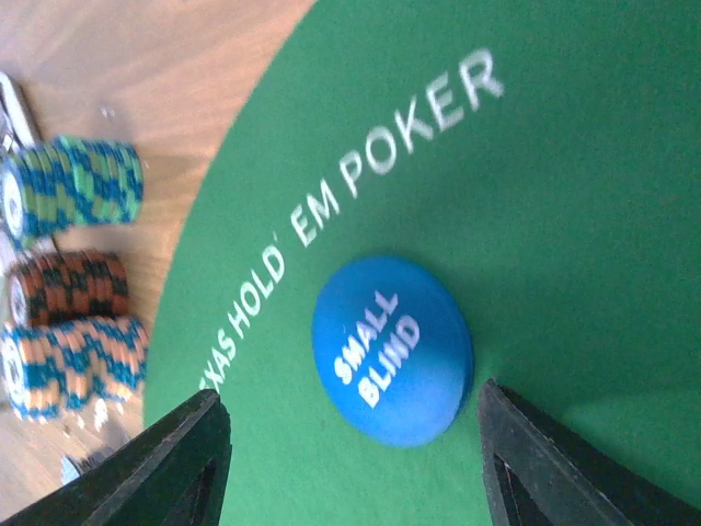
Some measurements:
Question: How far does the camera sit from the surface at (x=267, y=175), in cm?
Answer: Approx. 13.8 centimetres

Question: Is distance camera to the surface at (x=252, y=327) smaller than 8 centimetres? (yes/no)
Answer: No

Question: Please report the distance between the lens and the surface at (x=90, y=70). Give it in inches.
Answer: Approx. 8.8 inches

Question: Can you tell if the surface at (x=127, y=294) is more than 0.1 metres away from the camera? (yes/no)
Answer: Yes

